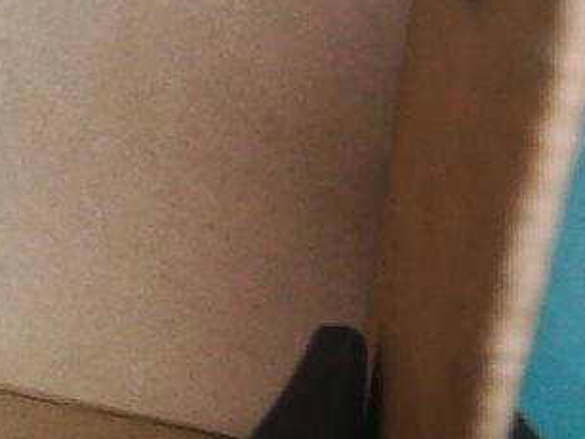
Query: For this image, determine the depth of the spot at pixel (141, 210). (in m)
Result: 0.173 m
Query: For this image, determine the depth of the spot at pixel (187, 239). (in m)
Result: 0.174 m
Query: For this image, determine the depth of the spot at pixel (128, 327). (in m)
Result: 0.182 m
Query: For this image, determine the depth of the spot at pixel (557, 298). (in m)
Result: 0.168 m
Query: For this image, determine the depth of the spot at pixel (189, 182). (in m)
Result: 0.170 m
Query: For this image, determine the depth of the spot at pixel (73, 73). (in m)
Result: 0.166 m
